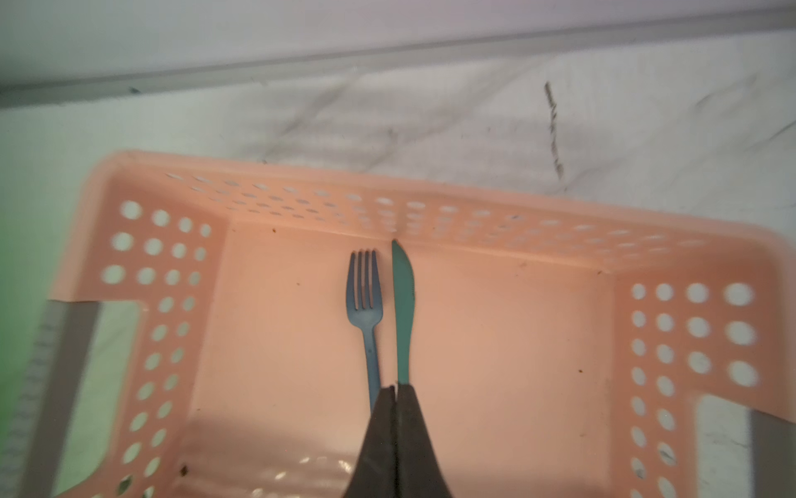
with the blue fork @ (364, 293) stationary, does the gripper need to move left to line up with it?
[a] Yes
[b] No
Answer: [a] Yes
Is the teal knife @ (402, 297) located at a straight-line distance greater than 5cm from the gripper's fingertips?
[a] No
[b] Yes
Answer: [b] Yes
